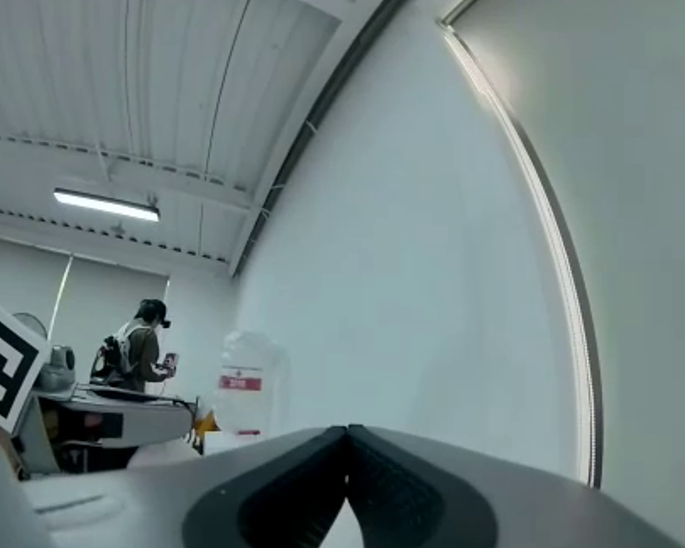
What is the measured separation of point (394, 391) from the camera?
1.520ft

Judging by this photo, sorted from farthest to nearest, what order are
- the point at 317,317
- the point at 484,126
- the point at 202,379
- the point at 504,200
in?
the point at 202,379
the point at 317,317
the point at 484,126
the point at 504,200

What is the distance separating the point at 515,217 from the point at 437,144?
294 millimetres

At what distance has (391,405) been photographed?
1.510 ft

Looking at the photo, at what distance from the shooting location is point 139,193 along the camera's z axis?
2449mm

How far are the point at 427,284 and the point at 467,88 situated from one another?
1.504 feet

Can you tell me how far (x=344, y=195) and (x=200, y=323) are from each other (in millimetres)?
3593

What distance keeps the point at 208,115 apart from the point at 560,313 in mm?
2351

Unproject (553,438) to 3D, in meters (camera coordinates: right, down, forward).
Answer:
(0.246, 0.186, 0.207)

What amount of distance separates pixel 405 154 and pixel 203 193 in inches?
92.35

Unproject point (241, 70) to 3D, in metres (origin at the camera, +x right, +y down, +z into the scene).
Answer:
(-0.675, -1.371, 1.424)

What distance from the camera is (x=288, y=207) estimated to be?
1.830m

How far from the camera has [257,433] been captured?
1.011 metres

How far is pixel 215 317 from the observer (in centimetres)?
373.0

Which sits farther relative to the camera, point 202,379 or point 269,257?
point 202,379

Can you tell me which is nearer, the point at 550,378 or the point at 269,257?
the point at 550,378

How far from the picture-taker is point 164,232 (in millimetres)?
3216

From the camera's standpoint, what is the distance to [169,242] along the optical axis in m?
3.475

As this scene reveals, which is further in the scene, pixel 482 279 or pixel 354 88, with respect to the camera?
pixel 354 88

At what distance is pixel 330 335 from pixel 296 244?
71.3 cm

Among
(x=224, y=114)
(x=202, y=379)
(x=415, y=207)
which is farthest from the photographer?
(x=202, y=379)

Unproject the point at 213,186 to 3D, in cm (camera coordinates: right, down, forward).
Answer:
(-129.3, -89.5, 239.9)

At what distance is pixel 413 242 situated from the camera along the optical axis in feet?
1.741
